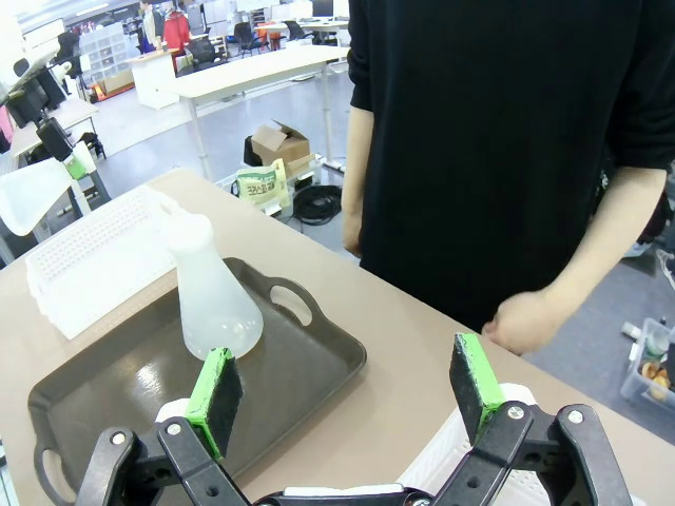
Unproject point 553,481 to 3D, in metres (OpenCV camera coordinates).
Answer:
(0.058, 0.059, 0.080)

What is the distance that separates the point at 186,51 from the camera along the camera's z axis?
184.53 inches

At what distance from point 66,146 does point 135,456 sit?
0.516 meters

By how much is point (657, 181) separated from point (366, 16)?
421mm

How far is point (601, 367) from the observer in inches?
48.10

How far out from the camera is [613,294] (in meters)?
1.489

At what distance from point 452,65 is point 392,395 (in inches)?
14.38

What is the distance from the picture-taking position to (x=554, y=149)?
0.350m

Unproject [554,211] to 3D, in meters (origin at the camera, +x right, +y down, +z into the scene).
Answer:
(0.249, -0.059, 0.390)

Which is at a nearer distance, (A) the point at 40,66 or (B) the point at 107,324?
(A) the point at 40,66

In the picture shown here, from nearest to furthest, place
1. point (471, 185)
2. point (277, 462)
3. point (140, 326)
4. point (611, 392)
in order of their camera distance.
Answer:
point (277, 462)
point (471, 185)
point (140, 326)
point (611, 392)

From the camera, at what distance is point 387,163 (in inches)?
18.91

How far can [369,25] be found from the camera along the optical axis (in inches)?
16.63

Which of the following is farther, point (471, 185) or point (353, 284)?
point (353, 284)

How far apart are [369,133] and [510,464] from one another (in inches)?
20.98

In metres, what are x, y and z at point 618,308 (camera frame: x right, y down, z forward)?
(1.295, 0.213, 1.423)

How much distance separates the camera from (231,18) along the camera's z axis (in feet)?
17.812

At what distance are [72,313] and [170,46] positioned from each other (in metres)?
5.721

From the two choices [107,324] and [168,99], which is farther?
[168,99]

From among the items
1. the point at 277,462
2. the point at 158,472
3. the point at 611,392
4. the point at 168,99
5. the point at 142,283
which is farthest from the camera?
the point at 168,99

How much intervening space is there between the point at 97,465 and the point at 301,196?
2305 mm

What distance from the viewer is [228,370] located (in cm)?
12.4

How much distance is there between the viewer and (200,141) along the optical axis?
2.058 m
